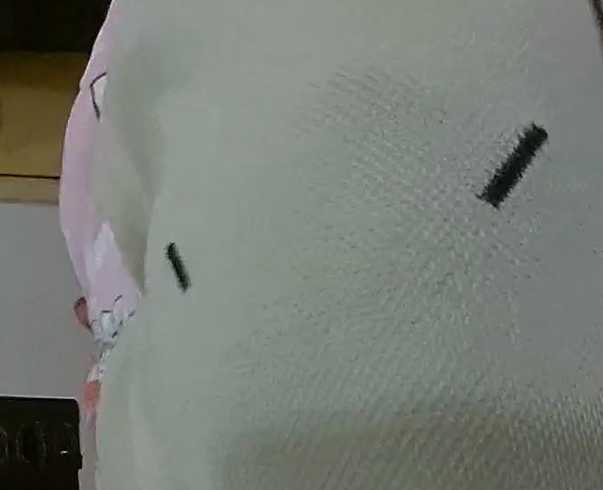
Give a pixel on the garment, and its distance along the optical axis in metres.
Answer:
(406, 315), 0.076 metres

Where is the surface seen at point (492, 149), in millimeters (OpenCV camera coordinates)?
(28, -15, 80)

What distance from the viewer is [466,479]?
0.069m

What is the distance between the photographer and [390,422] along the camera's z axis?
74mm

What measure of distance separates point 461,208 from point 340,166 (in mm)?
20

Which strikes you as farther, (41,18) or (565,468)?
(41,18)

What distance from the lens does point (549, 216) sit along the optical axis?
0.252ft

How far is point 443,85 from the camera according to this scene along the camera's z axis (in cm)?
8.4

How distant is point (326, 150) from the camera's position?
0.088 m

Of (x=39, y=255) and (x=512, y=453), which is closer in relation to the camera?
(x=512, y=453)

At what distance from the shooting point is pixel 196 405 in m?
0.097

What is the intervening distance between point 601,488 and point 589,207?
0.044 metres

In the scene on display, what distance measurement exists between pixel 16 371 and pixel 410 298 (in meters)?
1.487

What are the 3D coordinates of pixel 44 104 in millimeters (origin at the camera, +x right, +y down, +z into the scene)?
(-737, -430, 1412)

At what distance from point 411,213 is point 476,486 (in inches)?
1.61

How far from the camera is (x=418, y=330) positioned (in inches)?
2.97

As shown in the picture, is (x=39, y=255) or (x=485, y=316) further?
(x=39, y=255)

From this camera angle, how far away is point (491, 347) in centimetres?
7.2
